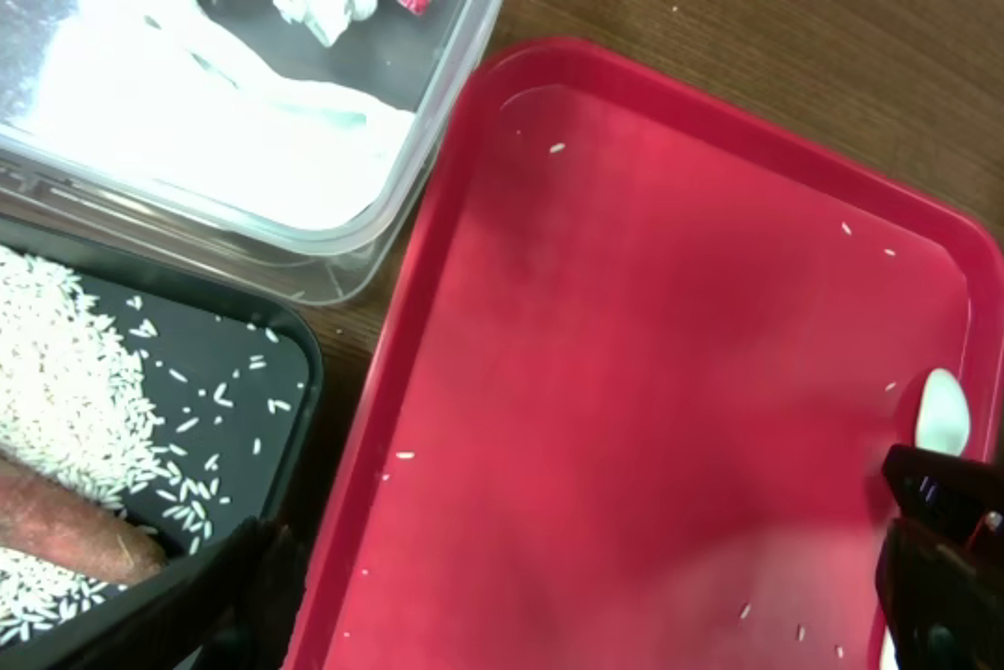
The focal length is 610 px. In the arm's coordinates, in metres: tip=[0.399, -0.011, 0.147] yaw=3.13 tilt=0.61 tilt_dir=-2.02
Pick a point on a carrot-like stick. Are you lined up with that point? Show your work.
Carrot-like stick: at (54, 527)
Going straight down, the gripper lands at: (474, 452)
Offset right in the picture ≈ -0.134 m
Offset up in the picture ≈ -0.020 m
Picture right, in the arm's axes = (cos(yaw), sin(yaw)) = (cos(3.13), sin(3.13)) = (-1.000, 0.012)
Picture up, in the arm's axes = (-sin(yaw), cos(yaw)) = (-0.012, -1.000)
Move = offset right * picture right + offset up * picture up = -0.134 * (-1.000, 0.012) + (-0.020) * (-0.012, -1.000) = (0.134, 0.018) m
Target = tip + move = (0.399, -0.011) + (0.134, 0.018) = (0.533, 0.007) m
Distance to move = sqrt(0.134^2 + 0.018^2) = 0.135 m
Lined up (within 0.02 m)? 0.135 >= 0.02, so no
